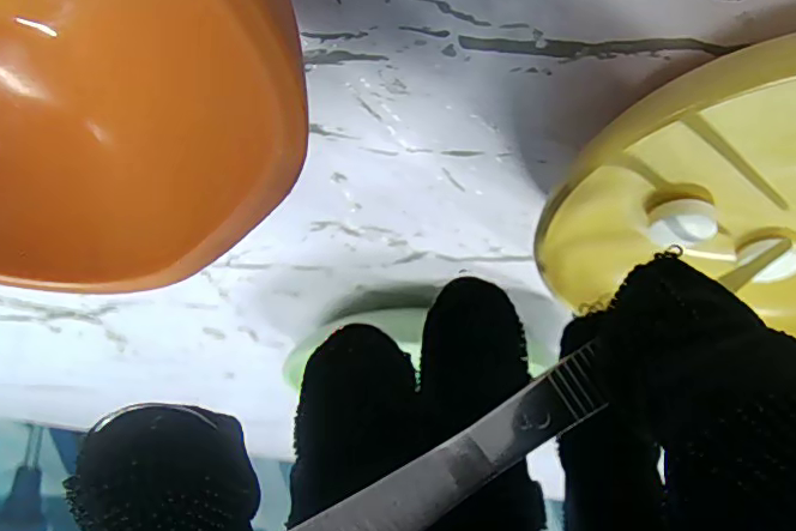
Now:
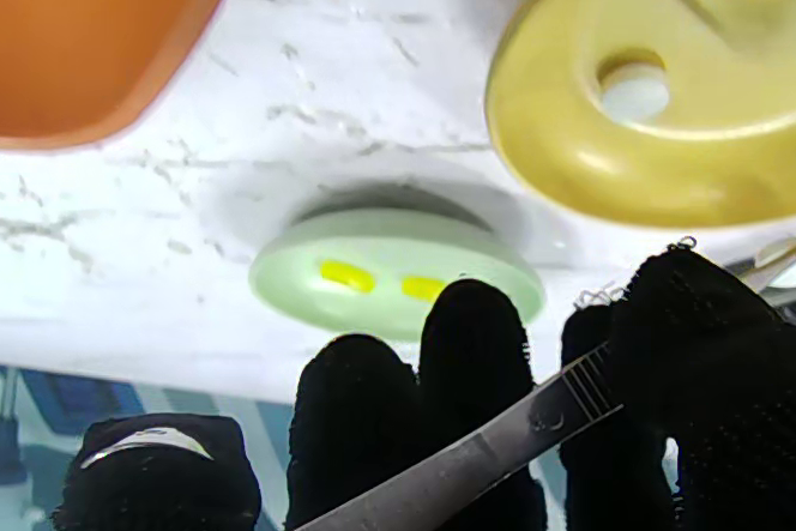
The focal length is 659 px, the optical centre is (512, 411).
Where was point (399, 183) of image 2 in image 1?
[437, 287]
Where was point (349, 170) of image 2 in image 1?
[388, 274]
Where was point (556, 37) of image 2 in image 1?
[609, 181]
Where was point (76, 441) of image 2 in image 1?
hidden
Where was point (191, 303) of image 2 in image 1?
[220, 379]
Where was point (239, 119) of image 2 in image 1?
[283, 230]
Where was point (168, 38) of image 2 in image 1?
[232, 214]
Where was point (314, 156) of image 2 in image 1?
[355, 262]
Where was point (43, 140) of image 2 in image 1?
[97, 285]
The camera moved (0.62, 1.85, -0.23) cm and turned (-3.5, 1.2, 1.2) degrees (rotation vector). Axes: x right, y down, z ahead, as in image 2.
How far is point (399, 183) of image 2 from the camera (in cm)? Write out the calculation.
Same point in image 1: (437, 287)
Lens distortion: small
With the camera's turn undone = (437, 287) rotated by (3.5, -1.2, -1.2) degrees = (419, 246)
Parallax in y = 246 − 183 = 63 px
Pixels from centre = 246 − 411 = -165 px
Depth = (focal length × move down − pixels from centre × move ahead) / parallax = (659 × 1.85 − (-165) × (-0.23)) / 63 = (1219.15 − 37.95) / 63 = 1181.2 / 63 = 18.7 cm
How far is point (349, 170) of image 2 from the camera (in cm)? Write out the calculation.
Same point in image 1: (388, 274)
Lens distortion: small
With the camera's turn undone = (388, 274) rotated by (3.5, -1.2, -1.2) degrees = (368, 234)
Parallax in y = 234 − 170 = 64 px
Pixels from centre = 234 − 411 = -177 px
Depth = (focal length × move down − pixels from centre × move ahead) / parallax = (659 × 1.85 − (-177) × (-0.23)) / 64 = (1219.15 − 40.71) / 64 = 1178.44 / 64 = 18.4 cm
